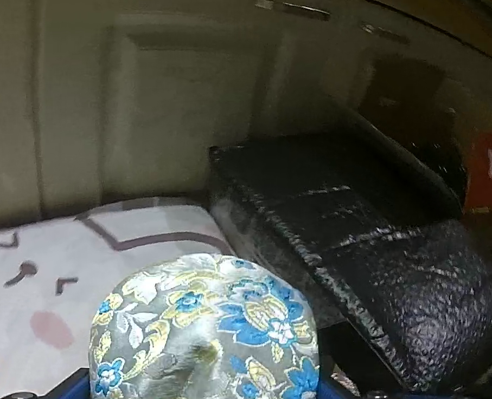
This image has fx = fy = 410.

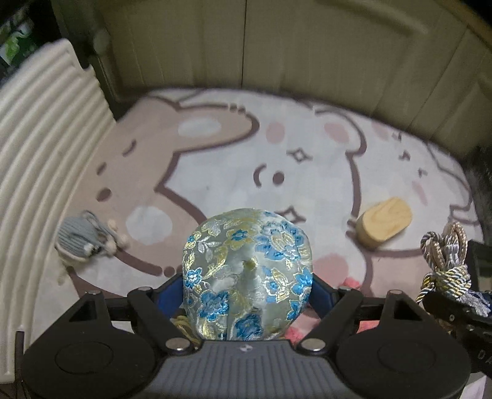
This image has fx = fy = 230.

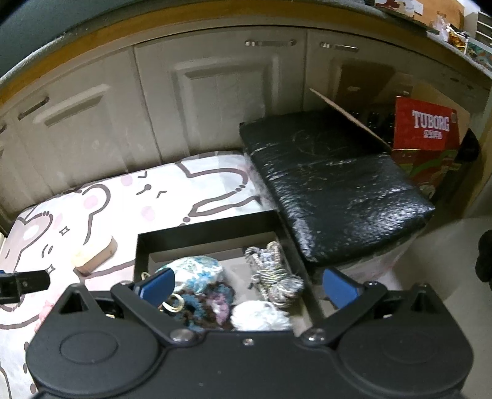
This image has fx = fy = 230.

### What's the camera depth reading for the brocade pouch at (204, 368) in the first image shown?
Roughly 3.9in.

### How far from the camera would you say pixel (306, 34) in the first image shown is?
Roughly 18.4in.

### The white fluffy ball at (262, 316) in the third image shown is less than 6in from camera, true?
No.

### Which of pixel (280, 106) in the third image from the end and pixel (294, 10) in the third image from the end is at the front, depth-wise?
Pixel (294, 10) in the third image from the end.

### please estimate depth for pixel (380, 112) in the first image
Roughly 24.2in.

